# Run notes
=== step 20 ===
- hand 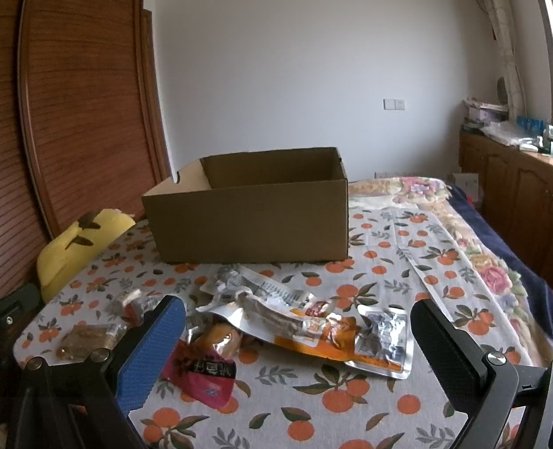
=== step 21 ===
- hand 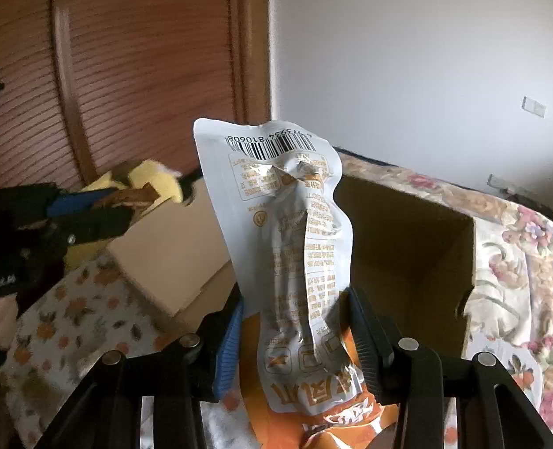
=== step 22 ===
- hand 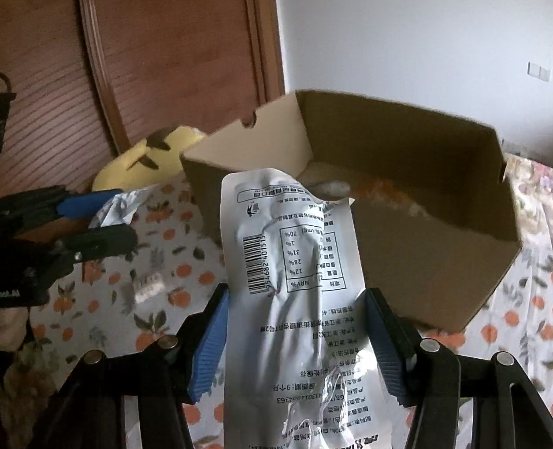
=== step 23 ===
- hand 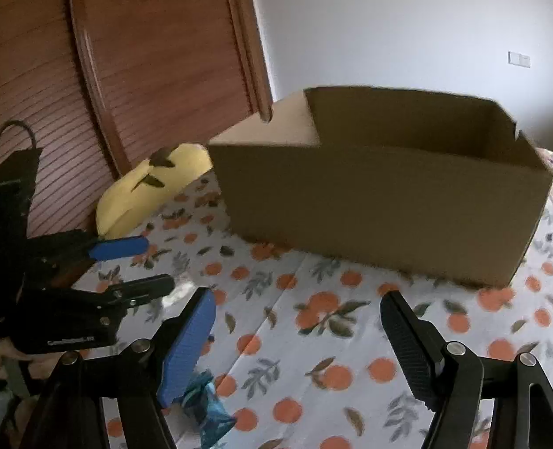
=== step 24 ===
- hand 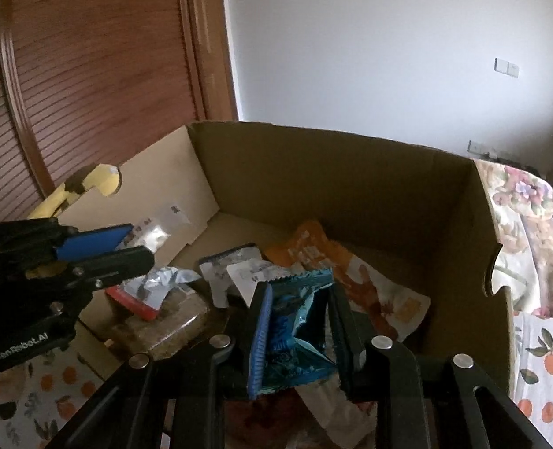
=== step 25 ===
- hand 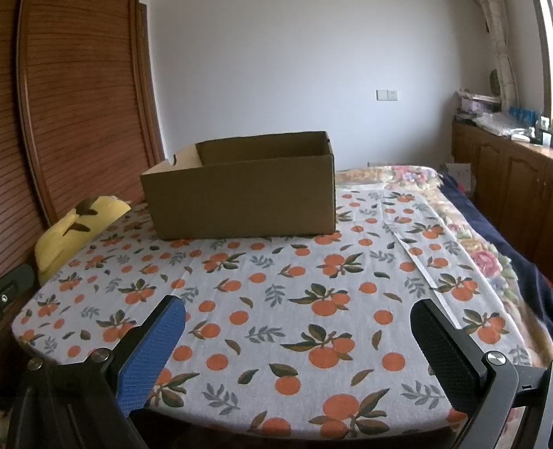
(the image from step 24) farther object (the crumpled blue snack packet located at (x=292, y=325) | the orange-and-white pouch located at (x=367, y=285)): the orange-and-white pouch
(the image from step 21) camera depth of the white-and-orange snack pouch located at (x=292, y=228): 10 cm
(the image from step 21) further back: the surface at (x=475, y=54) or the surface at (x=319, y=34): the surface at (x=319, y=34)
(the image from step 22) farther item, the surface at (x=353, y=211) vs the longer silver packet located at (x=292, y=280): the surface at (x=353, y=211)
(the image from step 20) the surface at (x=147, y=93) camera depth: 115 cm
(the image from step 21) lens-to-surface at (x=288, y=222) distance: 10 cm
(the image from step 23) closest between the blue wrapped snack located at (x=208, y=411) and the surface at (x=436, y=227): the blue wrapped snack located at (x=208, y=411)
